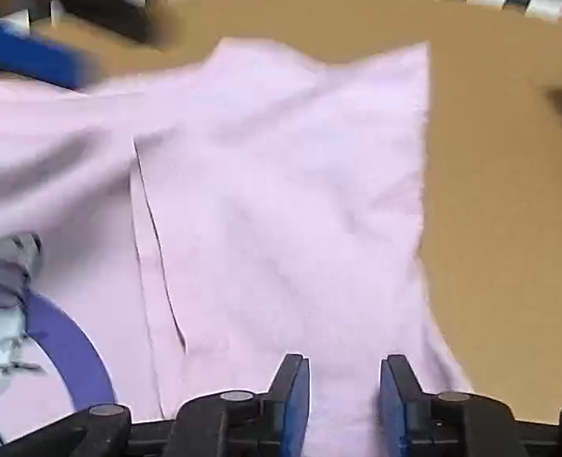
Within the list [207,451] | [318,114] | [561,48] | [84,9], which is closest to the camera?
[207,451]

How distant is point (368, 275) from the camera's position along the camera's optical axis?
0.656ft

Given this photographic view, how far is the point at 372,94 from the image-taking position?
267 millimetres

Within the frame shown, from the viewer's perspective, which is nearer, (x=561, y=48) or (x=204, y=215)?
(x=204, y=215)

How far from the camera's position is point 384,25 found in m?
0.369

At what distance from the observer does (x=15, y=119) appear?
29.7 centimetres

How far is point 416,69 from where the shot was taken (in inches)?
10.83

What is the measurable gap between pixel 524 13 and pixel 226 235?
299 mm

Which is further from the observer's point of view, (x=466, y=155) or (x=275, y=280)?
(x=466, y=155)

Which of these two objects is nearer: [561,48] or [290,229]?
[290,229]

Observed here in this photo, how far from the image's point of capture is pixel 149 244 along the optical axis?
224 mm

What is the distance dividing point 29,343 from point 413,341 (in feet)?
0.432

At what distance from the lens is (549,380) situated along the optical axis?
7.41 inches

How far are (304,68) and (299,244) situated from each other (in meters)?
0.127

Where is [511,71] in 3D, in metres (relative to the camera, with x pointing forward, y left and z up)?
(0.328, -0.137, 0.095)

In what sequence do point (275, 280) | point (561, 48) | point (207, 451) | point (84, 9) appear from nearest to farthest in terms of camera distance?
point (207, 451)
point (84, 9)
point (275, 280)
point (561, 48)

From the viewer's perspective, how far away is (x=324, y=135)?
0.836ft

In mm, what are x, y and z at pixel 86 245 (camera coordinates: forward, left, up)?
(227, 77, -7)

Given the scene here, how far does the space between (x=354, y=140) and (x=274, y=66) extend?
3.18 inches

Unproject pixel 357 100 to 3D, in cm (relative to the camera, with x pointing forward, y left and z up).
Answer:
(26.8, -3.4, 5.9)

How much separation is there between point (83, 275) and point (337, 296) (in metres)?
0.096

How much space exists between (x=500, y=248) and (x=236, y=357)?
0.391ft

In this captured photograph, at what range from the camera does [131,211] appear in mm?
238
